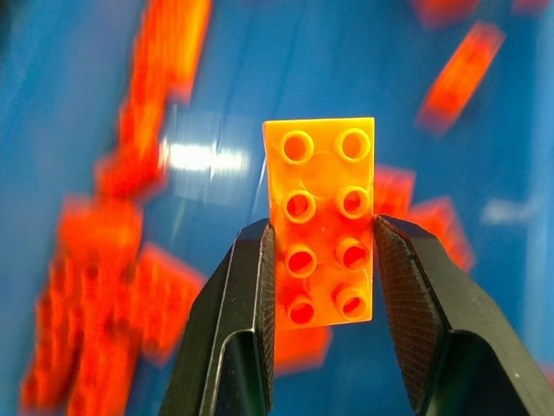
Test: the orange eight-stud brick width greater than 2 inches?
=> no
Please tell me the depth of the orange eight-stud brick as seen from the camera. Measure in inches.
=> About 3.7 inches from the camera.
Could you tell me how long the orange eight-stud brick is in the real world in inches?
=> close to 2.3 inches
